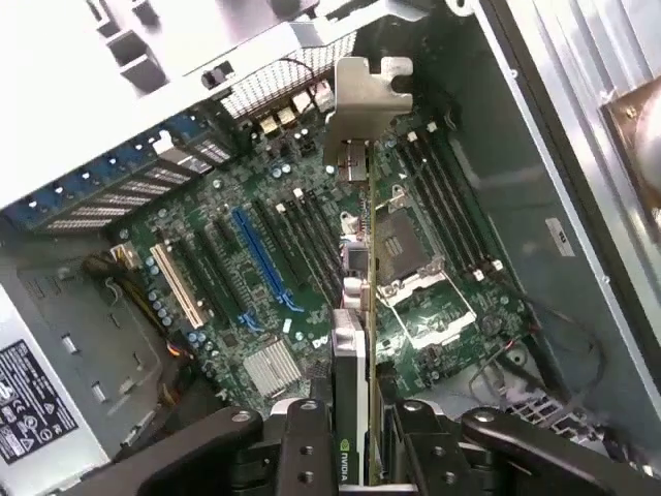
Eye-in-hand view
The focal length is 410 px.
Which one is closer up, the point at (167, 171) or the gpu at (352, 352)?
gpu at (352, 352)
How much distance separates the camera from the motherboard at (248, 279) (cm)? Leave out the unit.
39.1
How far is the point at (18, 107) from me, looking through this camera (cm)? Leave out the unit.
39.1
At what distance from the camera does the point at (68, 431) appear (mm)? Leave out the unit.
249
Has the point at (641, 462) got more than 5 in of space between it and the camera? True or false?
True
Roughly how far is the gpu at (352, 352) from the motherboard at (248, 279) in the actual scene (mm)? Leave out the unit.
267
